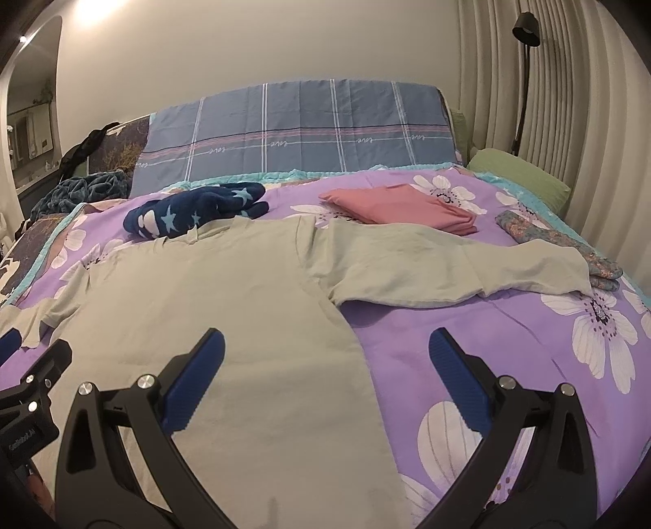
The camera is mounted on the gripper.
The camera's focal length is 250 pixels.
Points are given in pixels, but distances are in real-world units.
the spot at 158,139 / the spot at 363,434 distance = 49 in
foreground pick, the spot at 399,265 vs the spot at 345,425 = the spot at 345,425
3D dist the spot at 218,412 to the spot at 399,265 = 10 in
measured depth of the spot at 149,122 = 34 in
